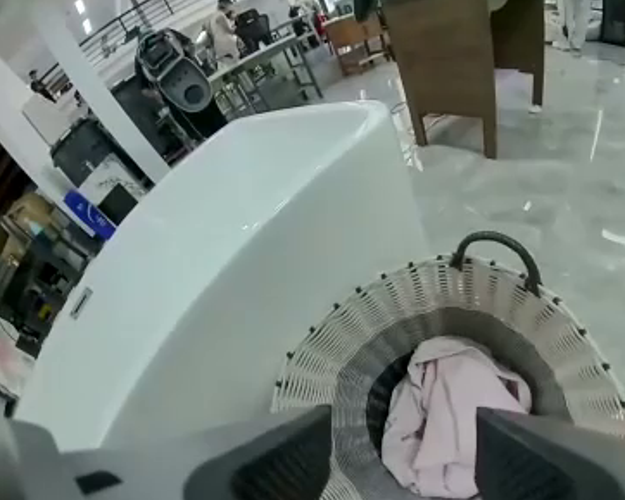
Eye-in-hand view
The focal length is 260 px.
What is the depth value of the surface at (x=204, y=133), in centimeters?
About 242 cm

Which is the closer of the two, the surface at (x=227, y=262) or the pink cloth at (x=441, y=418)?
The surface at (x=227, y=262)

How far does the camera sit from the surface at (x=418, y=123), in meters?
About 1.23 m

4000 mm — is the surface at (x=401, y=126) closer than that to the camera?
Yes

